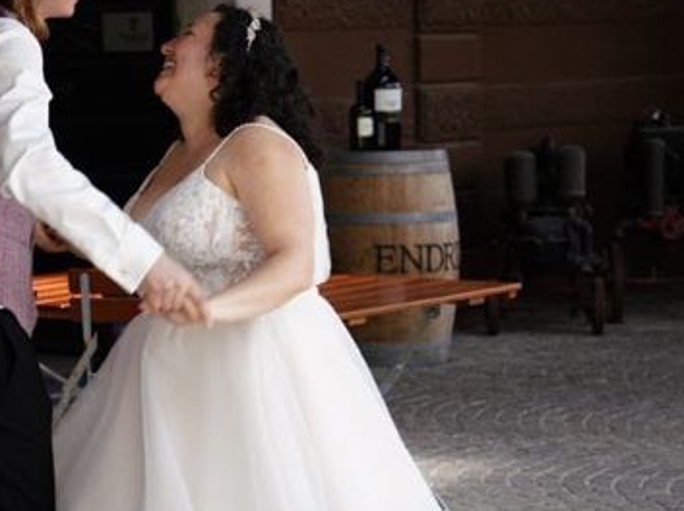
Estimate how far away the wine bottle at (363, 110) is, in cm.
1219.5
